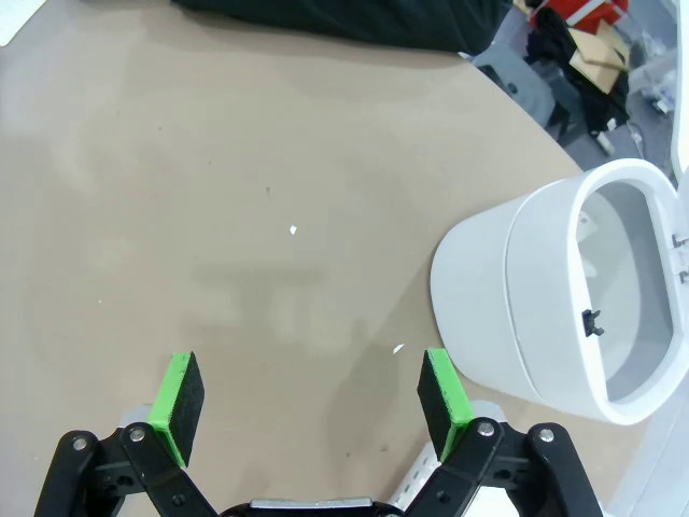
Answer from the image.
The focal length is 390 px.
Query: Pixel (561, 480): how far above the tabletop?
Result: 0.187 metres
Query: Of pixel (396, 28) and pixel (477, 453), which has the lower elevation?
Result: pixel (396, 28)
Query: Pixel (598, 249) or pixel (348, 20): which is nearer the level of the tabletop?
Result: pixel (348, 20)
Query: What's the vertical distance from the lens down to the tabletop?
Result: 0.251 metres
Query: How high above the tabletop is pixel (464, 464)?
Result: 0.173 metres
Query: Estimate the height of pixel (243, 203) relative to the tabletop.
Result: 0.000 metres
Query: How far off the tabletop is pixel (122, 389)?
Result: 0.000 metres
